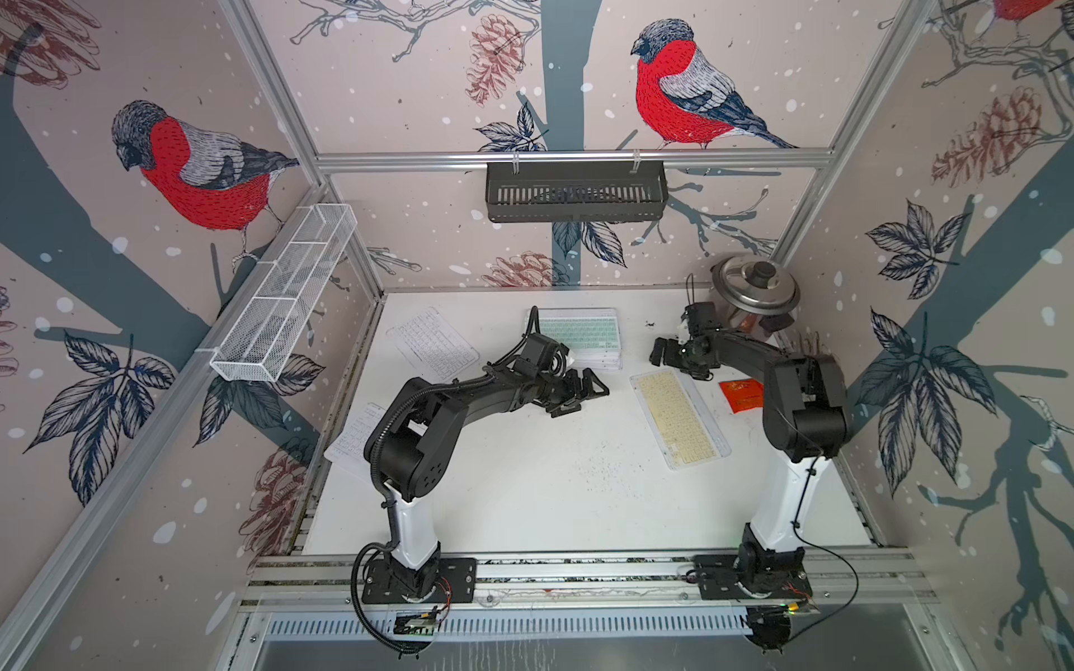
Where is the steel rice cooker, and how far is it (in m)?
(752, 287), 0.966 m
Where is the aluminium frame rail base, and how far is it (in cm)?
(890, 580), 76.1 cm
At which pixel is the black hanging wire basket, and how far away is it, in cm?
(552, 197), 106.7 cm
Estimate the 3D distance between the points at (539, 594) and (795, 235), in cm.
105.8
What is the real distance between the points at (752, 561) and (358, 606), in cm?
67.1
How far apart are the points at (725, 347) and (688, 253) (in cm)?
53.9
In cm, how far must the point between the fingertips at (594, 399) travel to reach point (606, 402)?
9.1
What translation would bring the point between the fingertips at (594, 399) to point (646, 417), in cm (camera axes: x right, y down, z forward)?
13.0, 5.4, 5.9
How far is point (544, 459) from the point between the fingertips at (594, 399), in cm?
17.4
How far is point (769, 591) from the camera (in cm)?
71.9
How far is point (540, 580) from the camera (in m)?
0.76
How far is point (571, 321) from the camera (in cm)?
111.6
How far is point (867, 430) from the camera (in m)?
0.86
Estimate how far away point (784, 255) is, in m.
1.14
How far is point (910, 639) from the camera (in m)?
0.71
